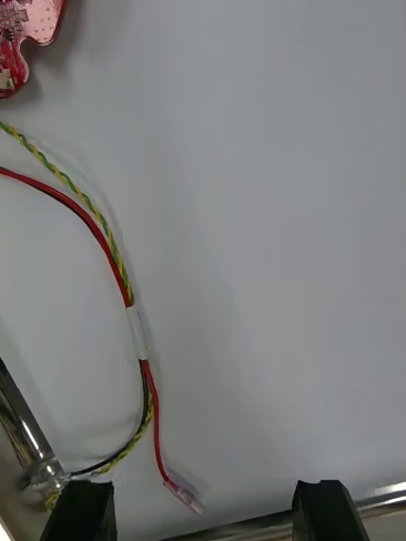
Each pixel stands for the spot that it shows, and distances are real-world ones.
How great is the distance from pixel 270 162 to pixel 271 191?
1.0 cm

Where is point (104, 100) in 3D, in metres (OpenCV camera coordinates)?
(-0.034, -0.059, 0.152)

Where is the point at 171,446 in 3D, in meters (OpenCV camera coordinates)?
(-0.014, 0.080, 0.196)

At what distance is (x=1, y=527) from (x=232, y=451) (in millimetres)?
102

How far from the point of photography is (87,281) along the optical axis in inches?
6.83

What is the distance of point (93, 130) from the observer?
0.511 feet

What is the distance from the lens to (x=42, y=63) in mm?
150

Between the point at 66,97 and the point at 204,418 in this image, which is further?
the point at 204,418

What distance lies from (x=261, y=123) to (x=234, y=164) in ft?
0.054

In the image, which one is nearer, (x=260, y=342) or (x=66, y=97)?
(x=66, y=97)

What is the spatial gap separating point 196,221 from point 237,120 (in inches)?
1.51

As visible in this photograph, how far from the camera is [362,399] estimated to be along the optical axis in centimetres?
18.4

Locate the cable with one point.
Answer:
[133, 315]

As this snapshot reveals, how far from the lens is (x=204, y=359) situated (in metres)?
0.182

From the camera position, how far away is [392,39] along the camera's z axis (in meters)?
0.143

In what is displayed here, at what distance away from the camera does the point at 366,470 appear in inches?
7.69

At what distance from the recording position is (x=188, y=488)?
20.3cm
